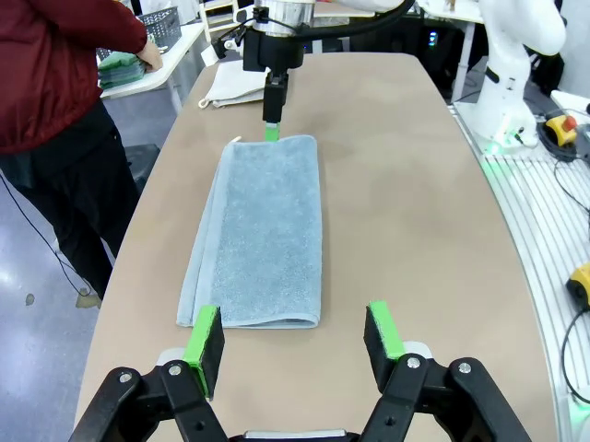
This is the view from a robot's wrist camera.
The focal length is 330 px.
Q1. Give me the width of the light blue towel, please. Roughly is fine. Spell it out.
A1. Eighteen centimetres

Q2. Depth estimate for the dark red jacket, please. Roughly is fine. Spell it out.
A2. Forty-five centimetres

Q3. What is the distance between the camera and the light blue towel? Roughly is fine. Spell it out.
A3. Forty-three centimetres

